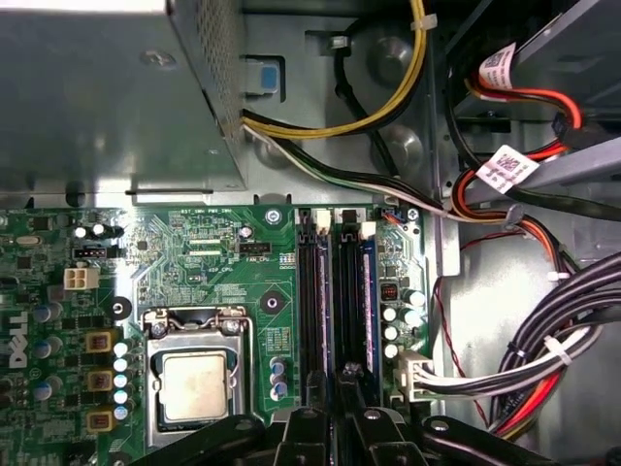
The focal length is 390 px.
Of pixel (598, 318) and the grey power supply box at (98, 98), which one is farther from the camera? Use a full sentence.
Between the grey power supply box at (98, 98) and pixel (598, 318), the object deeper in the scene is pixel (598, 318).
Of pixel (169, 333) and pixel (307, 100), which one is farther from the camera? Use a full sentence.
Between pixel (307, 100) and pixel (169, 333), the object deeper in the scene is pixel (307, 100).
Range to the green motherboard at (205, 255)? Use a full sentence.
From the viewpoint of this photo, the green motherboard at (205, 255) is 0.192 m away.
Tell me the distance between the camera and the processor socket at (195, 384). Use a full sentence.
From where the picture was taken, the processor socket at (195, 384) is about 0.182 m away.
